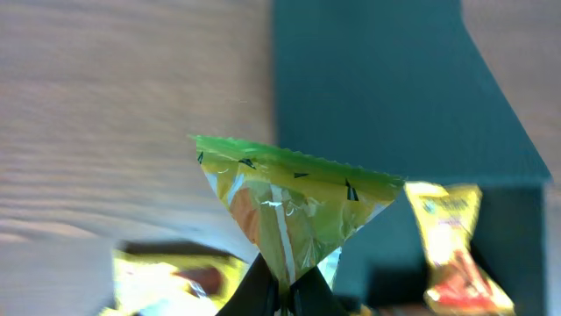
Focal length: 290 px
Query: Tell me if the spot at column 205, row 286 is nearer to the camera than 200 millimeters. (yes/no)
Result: no
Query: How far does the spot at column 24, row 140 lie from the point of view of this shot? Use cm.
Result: It's 25.7 centimeters away.
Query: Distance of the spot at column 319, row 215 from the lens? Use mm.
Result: About 79 millimeters.
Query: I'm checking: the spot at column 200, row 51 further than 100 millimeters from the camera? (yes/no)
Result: yes
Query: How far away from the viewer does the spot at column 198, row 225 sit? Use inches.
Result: Roughly 10.5 inches.
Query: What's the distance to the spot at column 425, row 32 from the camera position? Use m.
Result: About 0.279 meters.
